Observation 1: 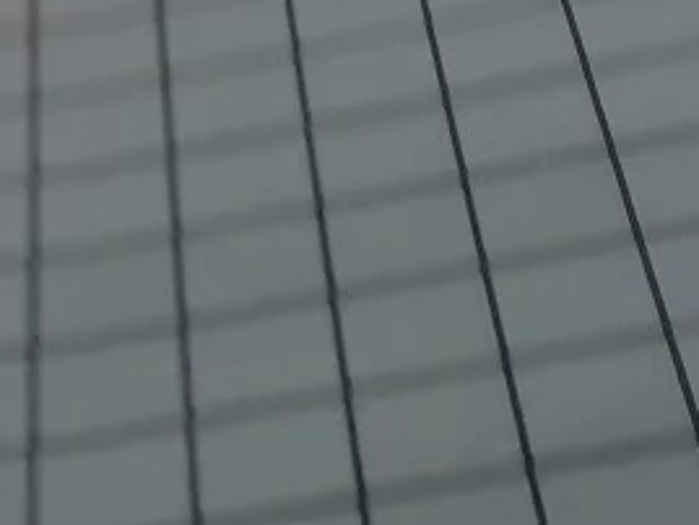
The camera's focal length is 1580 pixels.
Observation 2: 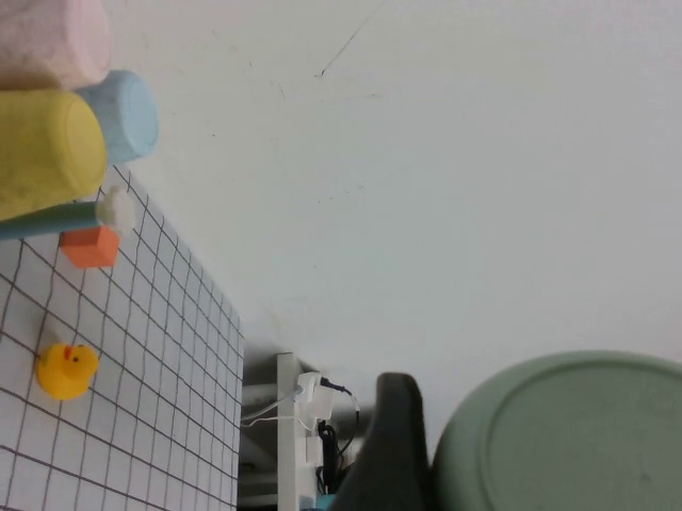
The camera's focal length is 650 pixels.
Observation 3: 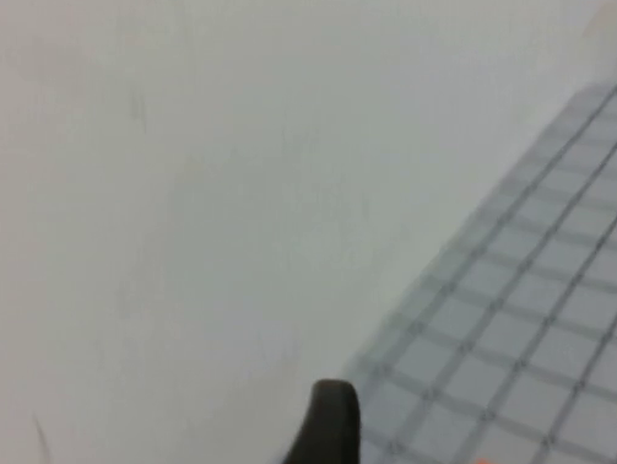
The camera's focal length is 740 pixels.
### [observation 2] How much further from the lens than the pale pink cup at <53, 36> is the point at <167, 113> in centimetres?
32.7 cm.

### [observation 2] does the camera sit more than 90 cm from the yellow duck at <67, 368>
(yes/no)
No.

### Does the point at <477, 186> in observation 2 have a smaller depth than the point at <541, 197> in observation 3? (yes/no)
No.

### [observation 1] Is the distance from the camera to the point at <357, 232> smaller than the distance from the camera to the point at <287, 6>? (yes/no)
Yes.

